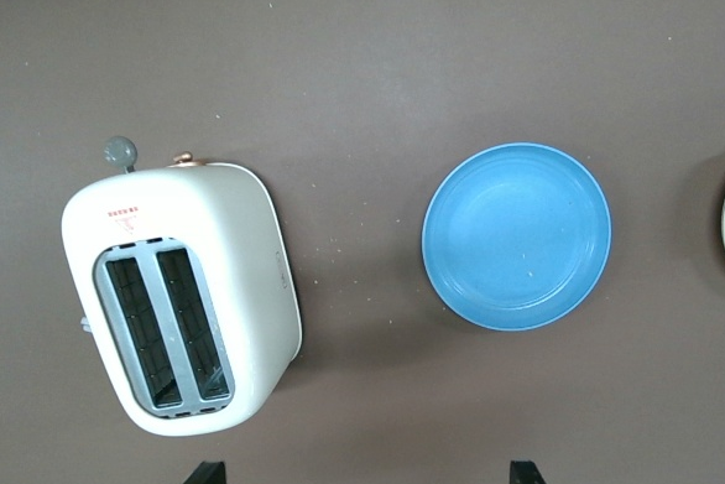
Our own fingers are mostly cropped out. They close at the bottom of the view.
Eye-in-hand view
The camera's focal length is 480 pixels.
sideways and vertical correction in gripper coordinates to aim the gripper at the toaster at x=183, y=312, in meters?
Left 0.171 m; up 0.022 m.
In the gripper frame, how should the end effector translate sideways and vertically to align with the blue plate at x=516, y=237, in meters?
Right 0.136 m; up 0.088 m.
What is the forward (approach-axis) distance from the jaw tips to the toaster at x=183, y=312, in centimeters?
23.9 cm.
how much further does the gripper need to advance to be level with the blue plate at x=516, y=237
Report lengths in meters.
0.366 m.
